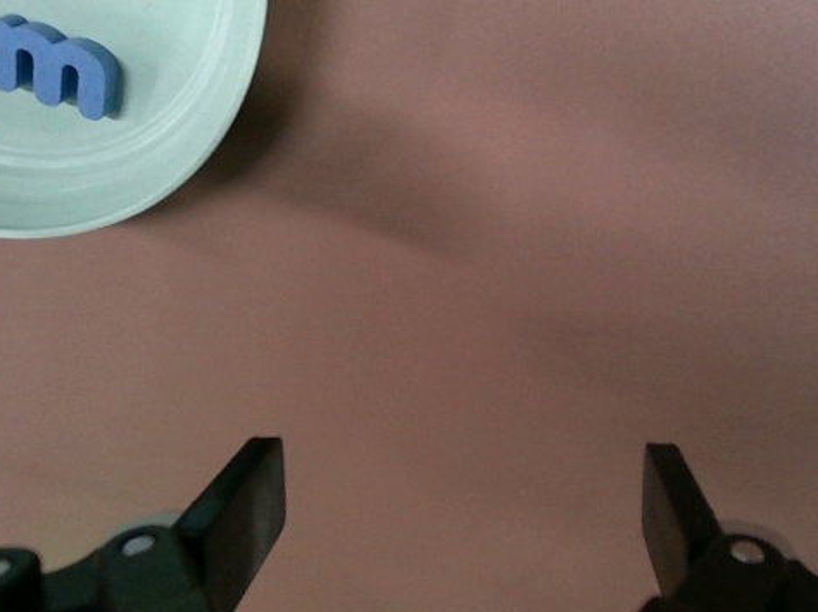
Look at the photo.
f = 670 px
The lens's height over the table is 8.7 in.
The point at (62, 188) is 0.6 in above the table.
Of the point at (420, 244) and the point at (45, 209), the point at (45, 209) is higher.
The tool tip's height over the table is 4.0 in.
